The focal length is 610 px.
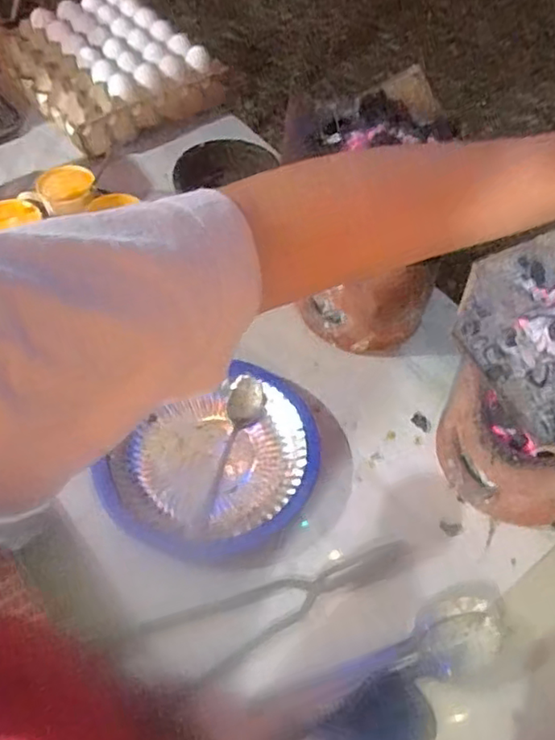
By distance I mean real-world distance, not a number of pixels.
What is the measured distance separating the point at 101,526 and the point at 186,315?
1.436 feet

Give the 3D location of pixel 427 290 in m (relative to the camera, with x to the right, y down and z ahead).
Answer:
(0.177, -0.092, 0.730)

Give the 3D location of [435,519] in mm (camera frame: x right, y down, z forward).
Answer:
(182, 174, 697)

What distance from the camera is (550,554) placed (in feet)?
2.24

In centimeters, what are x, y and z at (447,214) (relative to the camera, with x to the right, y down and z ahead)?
(8.9, -8.1, 32.7)

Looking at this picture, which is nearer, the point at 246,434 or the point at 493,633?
the point at 493,633

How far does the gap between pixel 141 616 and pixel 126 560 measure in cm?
6.0

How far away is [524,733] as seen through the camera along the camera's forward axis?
1.842ft

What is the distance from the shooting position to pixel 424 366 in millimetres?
819

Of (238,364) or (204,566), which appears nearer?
(204,566)

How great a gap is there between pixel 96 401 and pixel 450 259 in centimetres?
52.2

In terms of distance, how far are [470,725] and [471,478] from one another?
10.21 inches

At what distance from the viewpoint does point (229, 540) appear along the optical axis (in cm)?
65.1

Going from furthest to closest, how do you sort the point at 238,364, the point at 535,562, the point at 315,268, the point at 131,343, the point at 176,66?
the point at 176,66
the point at 238,364
the point at 535,562
the point at 315,268
the point at 131,343

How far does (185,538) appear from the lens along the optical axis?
657mm

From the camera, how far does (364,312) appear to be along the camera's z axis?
76.5 centimetres

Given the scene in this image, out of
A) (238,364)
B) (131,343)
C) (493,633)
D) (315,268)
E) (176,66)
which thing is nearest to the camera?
(131,343)

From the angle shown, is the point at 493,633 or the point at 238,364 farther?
the point at 238,364

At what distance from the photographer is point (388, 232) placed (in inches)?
12.89

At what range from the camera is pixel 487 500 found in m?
0.69

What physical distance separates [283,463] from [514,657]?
314 mm

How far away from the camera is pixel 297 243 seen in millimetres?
316

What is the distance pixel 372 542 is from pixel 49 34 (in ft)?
3.26
